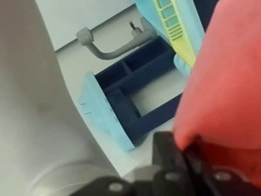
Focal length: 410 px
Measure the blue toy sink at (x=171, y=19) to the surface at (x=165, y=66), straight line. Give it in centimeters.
10.7

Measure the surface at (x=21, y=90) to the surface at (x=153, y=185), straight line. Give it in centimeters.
15.5

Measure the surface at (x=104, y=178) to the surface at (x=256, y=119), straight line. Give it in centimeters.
6.3

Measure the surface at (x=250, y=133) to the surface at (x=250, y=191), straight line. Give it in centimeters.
3.5

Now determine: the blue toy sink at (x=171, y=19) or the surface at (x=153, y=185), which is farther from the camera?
blue toy sink at (x=171, y=19)

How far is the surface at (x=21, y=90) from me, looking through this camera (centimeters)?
25.5

